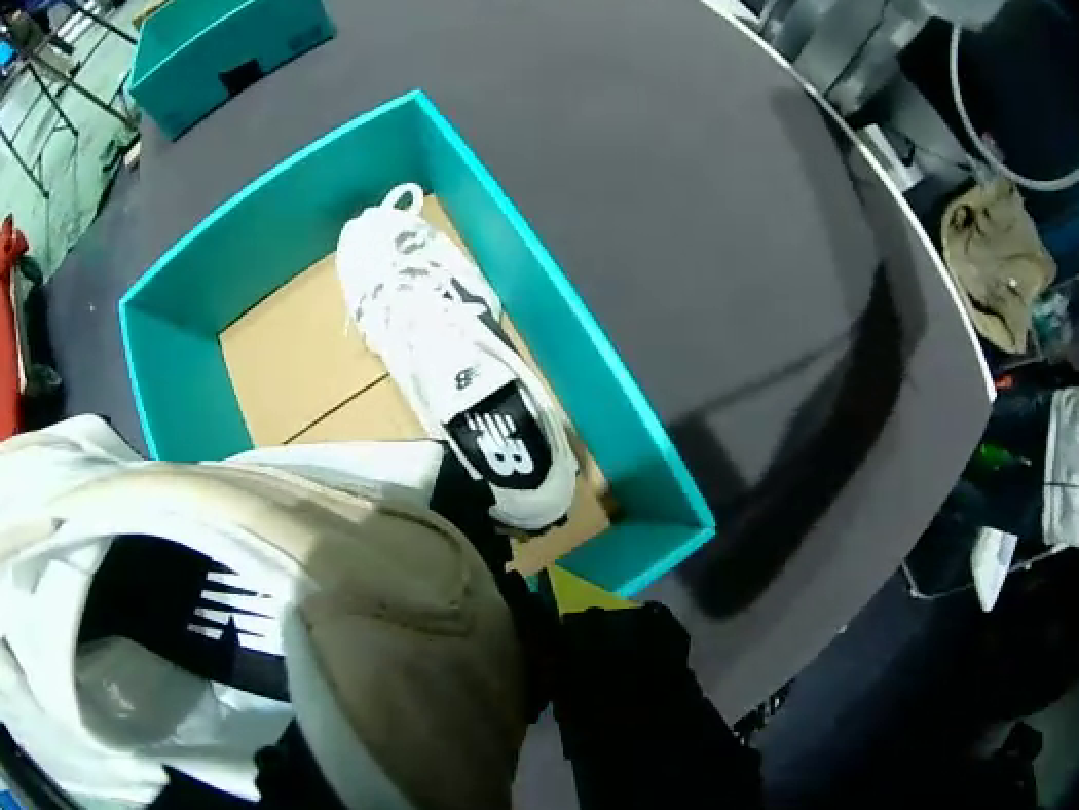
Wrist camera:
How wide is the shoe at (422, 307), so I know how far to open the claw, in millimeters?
76 millimeters.

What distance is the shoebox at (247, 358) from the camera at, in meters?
0.363 meters.

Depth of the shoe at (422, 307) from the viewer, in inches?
11.2 inches.

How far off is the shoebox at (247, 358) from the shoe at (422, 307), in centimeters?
21.7 centimeters.

